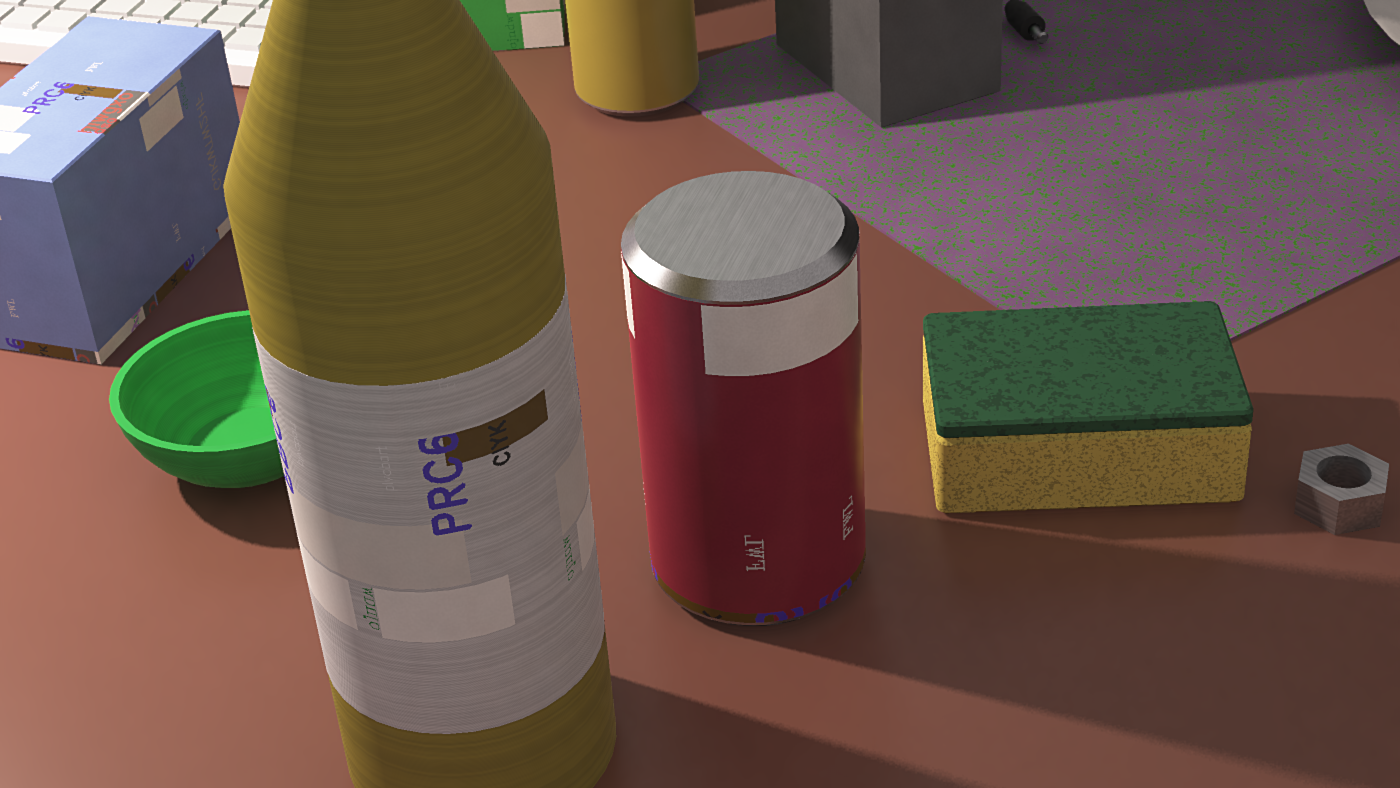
Query: I need to know which of the surface at [519, 379] and the box located at [109, 181] is farther from the camera. Tell me briefly.
Result: The box located at [109, 181] is further away.
Query: Depth to the surface at [615, 46], please. In centimeters, please. Tell me briefly.
Result: 88.1 cm or so.
Query: In this picture, how far from the camera is the bowl located at [200, 404], in centimeters? Tell me briefly.
Result: That's 74.0 cm.
Query: How far is the plug located at [1026, 21] from where the picture was taken, in centimeters? Tell me briefly.
Result: Estimated at 93.2 cm.
Query: Depth of the nut located at [1341, 489] from the viewer, in centimeters? Tell me briefly.
Result: Approximately 65.8 cm.
Query: Is the surface at [370, 491] out past 39 cm from the camera? Yes or no?
Result: yes
Query: distance from camera to the surface at [171, 223], in centimeters? Tell me briefly.
Result: About 80.8 cm from the camera.
Query: Depth reading at the surface at [942, 33], in centimeters? Tell me briefly.
Result: Roughly 87.2 cm.
